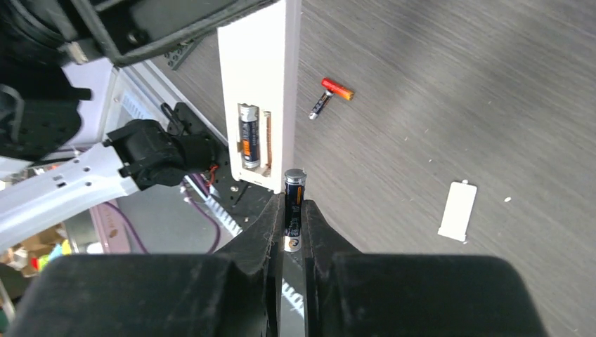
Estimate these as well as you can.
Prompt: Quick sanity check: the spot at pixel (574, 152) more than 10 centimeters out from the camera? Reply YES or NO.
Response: YES

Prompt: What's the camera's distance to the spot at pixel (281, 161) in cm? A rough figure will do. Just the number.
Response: 17

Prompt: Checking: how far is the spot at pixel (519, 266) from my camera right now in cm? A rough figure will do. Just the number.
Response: 30

